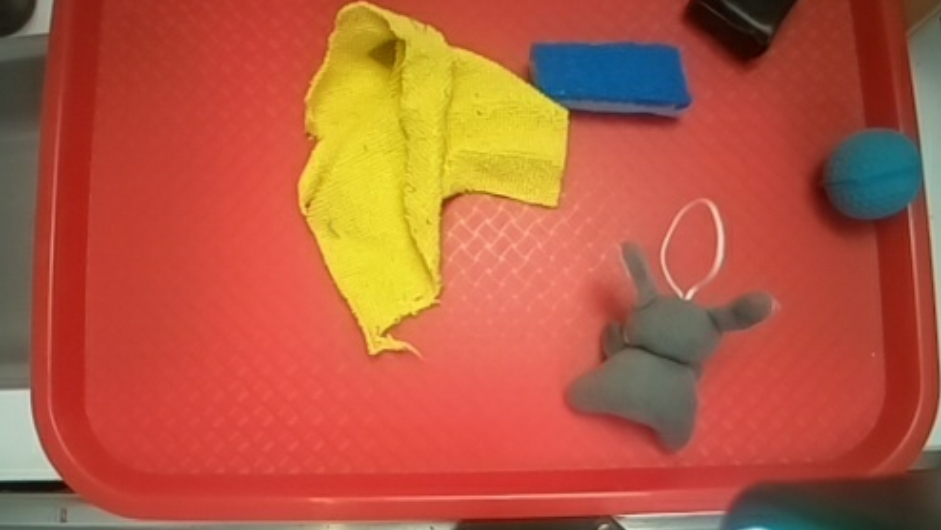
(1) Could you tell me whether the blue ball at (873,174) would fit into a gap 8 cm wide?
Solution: yes
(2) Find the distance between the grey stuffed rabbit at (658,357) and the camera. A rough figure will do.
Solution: Estimated at 26 cm.
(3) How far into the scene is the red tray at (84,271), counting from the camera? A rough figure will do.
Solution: Depth: 29 cm.
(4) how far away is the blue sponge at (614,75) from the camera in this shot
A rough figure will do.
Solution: 28 cm, roughly.
